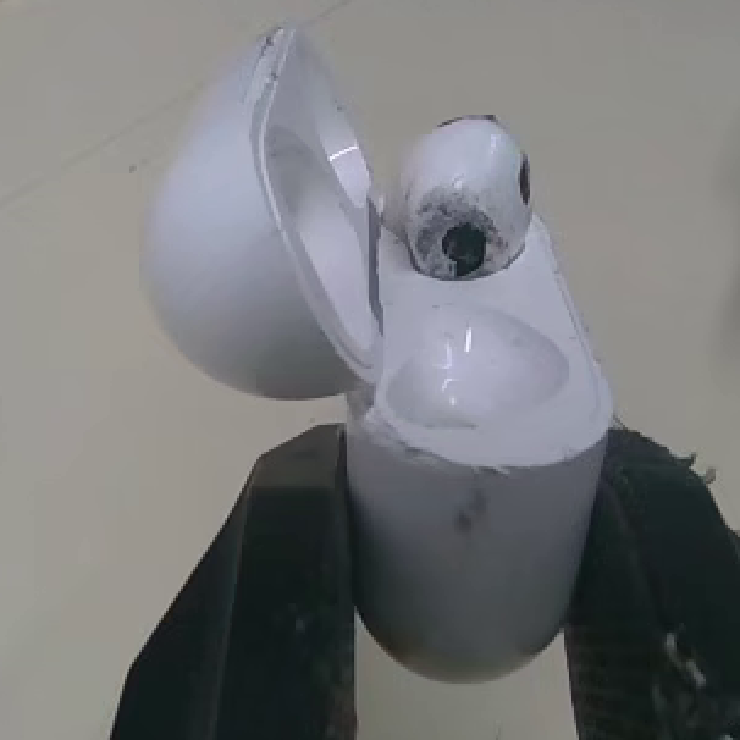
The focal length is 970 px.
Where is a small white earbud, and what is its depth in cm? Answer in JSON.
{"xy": [467, 172], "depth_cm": 8.0}
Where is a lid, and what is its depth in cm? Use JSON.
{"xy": [262, 228], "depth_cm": 6.9}
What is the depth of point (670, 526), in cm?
7.1
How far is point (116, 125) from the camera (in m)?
0.37
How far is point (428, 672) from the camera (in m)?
0.08
